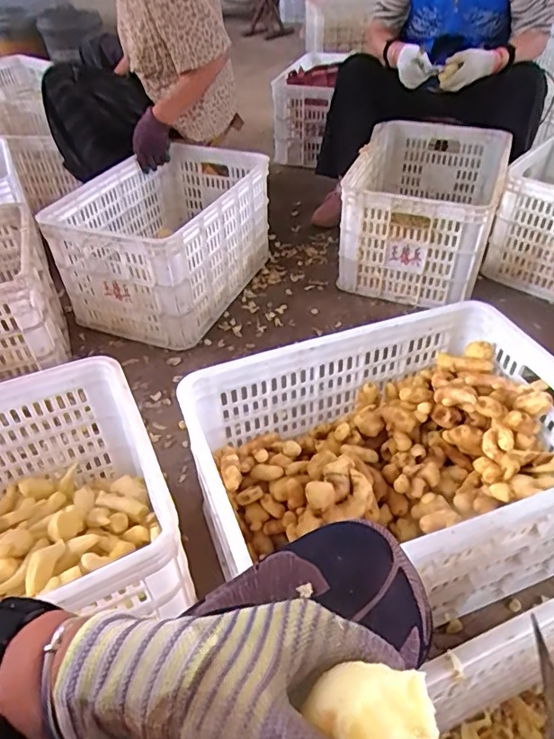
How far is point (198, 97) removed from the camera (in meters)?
1.367

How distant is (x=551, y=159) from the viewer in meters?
1.458

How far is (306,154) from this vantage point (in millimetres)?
2024

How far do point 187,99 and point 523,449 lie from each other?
1.179 m

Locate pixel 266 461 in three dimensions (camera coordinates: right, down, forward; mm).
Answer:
(-16, 146, 820)

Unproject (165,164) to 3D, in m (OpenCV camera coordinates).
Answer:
(-0.306, -0.566, 1.431)

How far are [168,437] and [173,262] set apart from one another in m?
0.356

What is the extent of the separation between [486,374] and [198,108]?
3.504 ft

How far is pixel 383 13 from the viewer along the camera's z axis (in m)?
1.513

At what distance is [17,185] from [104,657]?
1305 millimetres

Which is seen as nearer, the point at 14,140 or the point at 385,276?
the point at 385,276

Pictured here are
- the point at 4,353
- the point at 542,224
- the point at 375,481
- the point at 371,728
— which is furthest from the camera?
the point at 542,224

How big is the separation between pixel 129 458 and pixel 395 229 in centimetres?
79.3

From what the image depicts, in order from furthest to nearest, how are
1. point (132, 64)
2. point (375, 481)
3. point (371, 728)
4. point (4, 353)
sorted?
point (132, 64) > point (4, 353) > point (375, 481) > point (371, 728)

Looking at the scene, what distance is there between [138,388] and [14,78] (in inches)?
68.53

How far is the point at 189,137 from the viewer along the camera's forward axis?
1.484 meters

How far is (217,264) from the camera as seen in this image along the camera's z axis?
1.234 metres

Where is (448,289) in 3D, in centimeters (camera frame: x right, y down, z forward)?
(41.4, -19.4, 125.4)

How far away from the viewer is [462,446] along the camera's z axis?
81.0cm

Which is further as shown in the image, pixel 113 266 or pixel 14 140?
pixel 14 140

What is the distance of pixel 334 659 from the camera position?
21.2cm

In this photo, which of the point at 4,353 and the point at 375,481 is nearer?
the point at 375,481

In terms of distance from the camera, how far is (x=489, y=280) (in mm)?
1408
